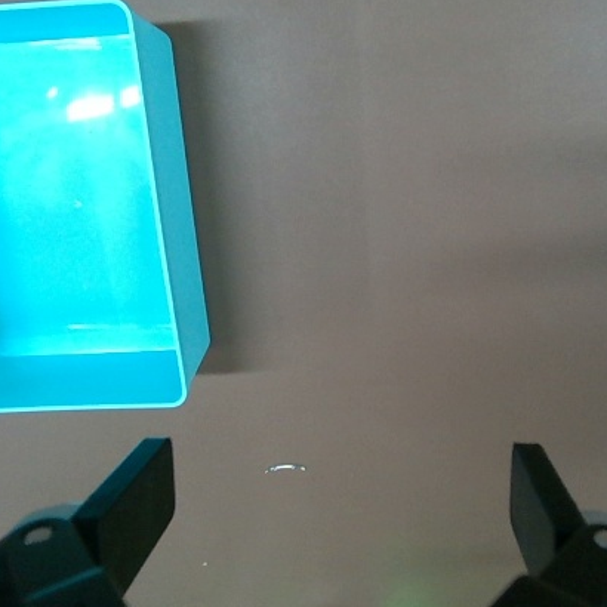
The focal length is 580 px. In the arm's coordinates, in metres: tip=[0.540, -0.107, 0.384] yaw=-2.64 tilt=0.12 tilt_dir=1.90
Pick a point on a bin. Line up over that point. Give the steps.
Bin: at (181, 253)
Spot straight below the gripper: (376, 239)
Error right in the image ≈ -0.172 m
Error up in the image ≈ -0.003 m
Image right, in the arm's axes = (cos(yaw), sin(yaw)) = (cos(-2.64), sin(-2.64)) = (-0.877, -0.481)
Image up, in the arm's axes = (-sin(yaw), cos(yaw)) = (0.481, -0.877)
Move = error right * image right + error up * image up = -0.172 * (-0.877, -0.481) + (-0.003) * (0.481, -0.877) = (0.149, 0.085) m
Target = tip + move = (0.540, -0.107) + (0.149, 0.085) = (0.689, -0.022) m
Length of the move = sqrt(0.149^2 + 0.085^2) = 0.172 m
Lined up already (within 0.02 m)? 0.172 >= 0.02, so no
